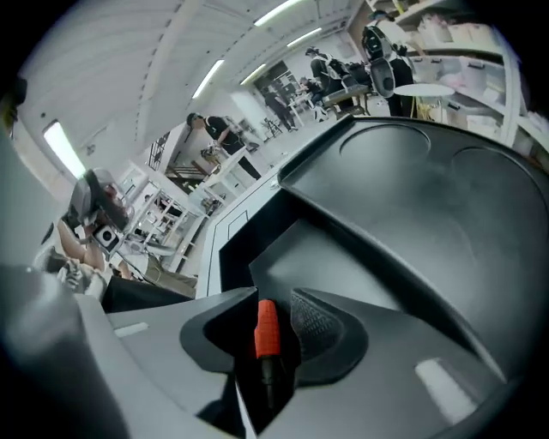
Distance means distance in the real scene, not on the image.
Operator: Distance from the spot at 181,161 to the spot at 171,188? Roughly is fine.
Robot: 2.7 metres.
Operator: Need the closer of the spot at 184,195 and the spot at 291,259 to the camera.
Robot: The spot at 291,259.
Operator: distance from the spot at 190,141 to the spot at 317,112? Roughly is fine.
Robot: 4.7 metres.
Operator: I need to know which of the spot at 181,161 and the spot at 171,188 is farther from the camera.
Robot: The spot at 181,161.
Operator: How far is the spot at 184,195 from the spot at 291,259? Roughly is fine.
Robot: 3.9 metres.
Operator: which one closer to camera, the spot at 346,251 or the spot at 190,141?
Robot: The spot at 346,251.
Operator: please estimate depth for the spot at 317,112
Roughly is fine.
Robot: 2.6 metres.
